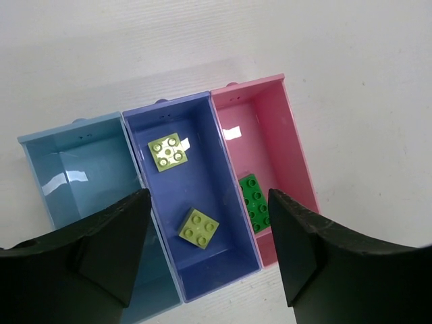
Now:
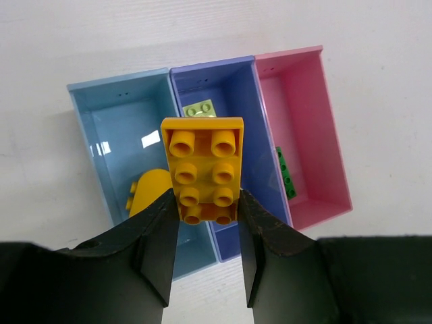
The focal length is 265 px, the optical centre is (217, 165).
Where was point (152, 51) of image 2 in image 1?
[118, 88]
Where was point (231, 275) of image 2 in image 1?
[211, 307]
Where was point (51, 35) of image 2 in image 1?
[18, 81]
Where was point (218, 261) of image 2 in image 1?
[182, 301]
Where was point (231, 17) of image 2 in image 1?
[198, 48]
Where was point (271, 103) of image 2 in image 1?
[243, 130]
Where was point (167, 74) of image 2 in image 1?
[120, 118]
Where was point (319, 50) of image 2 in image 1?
[281, 79]
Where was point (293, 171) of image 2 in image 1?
hidden
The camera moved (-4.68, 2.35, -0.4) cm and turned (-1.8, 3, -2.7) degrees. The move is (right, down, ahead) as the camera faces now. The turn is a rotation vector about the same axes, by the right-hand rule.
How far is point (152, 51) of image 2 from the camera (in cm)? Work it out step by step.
Match in image 1: (118, 88)
Lens distortion: small
Corrected for the turn = (118, 88) rotated by (1.8, -3, 2.7) degrees = (105, 72)
Shift in x = 105 − 152 = -47 px
Pixels from centre = 105 − 217 = -112 px
Depth = (focal length × move right − pixels from centre × move ahead) ÷ shift = (265 × (-4.68) − (-112) × (-0.4)) ÷ (-47) = (-1240.2 − 44.8) ÷ (-47) = -1285 ÷ (-47) = 27.3 cm
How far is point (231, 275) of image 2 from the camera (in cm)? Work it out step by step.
Match in image 1: (211, 307)
Lens distortion: small
Corrected for the turn = (211, 307) rotated by (1.8, -3, 2.7) degrees = (191, 296)
Shift in x = 191 − 231 = -40 px
Pixels from centre = 191 − 217 = -26 px
Depth = (focal length × move right − pixels from centre × move ahead) ÷ shift = (265 × (-4.68) − (-26) × (-0.4)) ÷ (-40) = (-1240.2 − 10.4) ÷ (-40) = -1250.6 ÷ (-40) = 31.3 cm
